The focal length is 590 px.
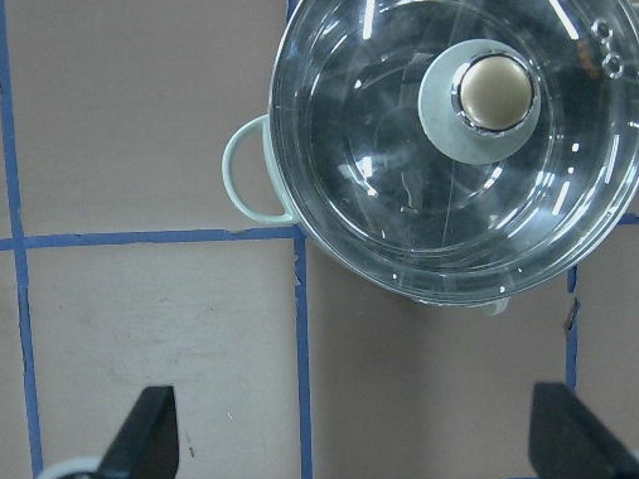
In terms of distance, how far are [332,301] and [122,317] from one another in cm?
18.0

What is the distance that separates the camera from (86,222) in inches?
19.49

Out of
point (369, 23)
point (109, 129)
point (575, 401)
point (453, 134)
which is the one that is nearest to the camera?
point (575, 401)

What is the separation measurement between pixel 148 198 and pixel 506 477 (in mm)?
401

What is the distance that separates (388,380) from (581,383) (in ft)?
0.568

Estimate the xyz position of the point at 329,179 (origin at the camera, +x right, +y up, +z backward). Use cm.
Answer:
(0.7, 4.5, -44.2)

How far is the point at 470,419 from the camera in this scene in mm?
523

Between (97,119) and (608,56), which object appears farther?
(97,119)

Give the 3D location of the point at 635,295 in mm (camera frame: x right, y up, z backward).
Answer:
(278, -49, -521)

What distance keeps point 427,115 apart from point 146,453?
26.1 centimetres

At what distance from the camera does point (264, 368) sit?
51.2 centimetres

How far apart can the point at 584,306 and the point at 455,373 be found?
0.127 metres

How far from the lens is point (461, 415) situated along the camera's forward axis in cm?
52.2

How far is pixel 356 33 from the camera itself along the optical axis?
1.378 feet

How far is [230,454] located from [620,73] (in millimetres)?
422

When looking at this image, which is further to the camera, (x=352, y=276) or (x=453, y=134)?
(x=352, y=276)

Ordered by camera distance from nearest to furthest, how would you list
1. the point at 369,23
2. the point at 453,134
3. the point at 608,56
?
the point at 453,134 < the point at 608,56 < the point at 369,23

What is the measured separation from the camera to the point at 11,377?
0.502m

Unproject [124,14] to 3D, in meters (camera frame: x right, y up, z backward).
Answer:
(-0.159, 0.183, -0.484)

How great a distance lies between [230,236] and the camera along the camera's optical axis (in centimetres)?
50.1

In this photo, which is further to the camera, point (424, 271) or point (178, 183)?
point (178, 183)

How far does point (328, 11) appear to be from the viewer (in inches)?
14.80

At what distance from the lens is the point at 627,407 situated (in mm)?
529
